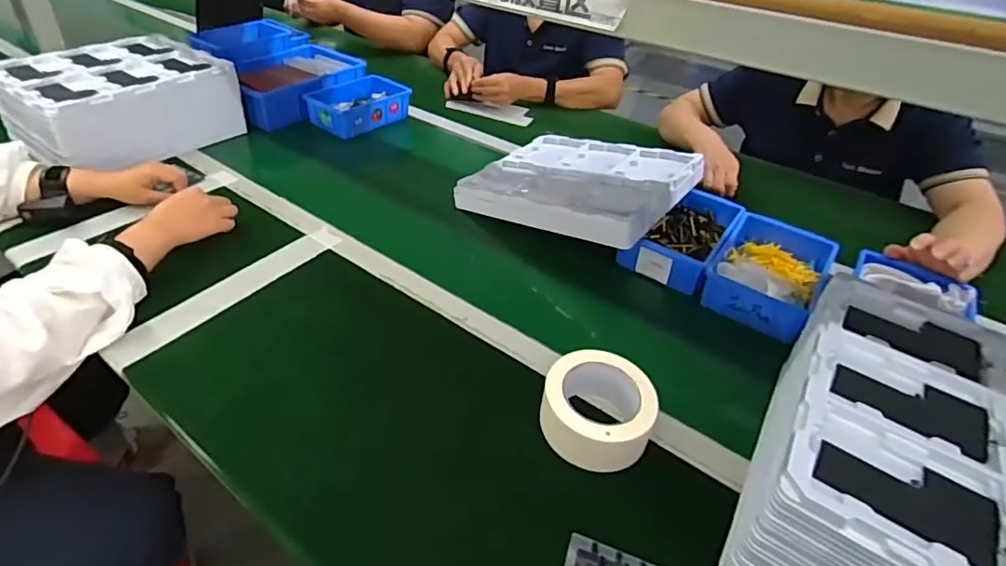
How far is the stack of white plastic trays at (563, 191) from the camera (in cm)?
89.9
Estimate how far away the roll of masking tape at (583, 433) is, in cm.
56.5
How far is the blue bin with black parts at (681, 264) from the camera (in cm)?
83.2
